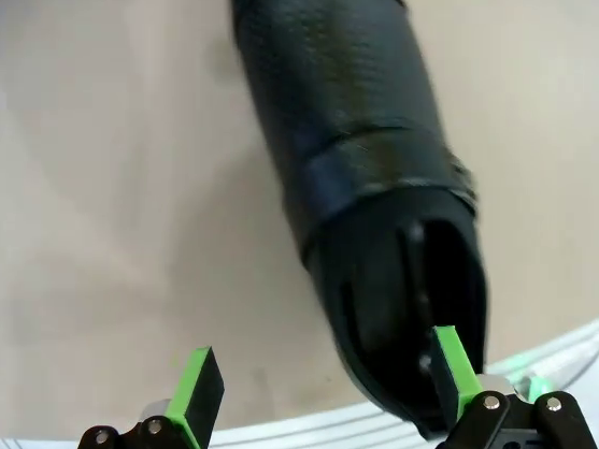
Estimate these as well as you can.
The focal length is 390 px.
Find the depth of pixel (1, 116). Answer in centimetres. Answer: Approximately 17.4 cm.
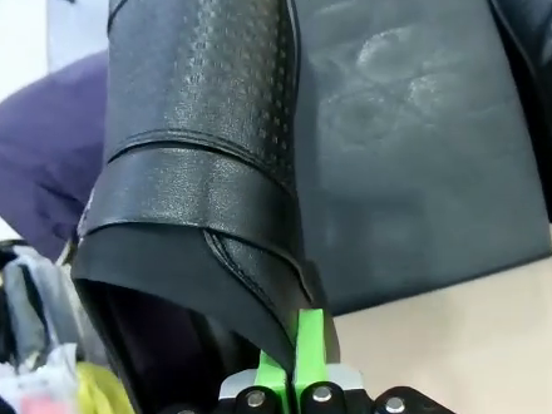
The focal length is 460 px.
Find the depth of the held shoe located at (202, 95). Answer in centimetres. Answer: Approximately 13.8 cm.
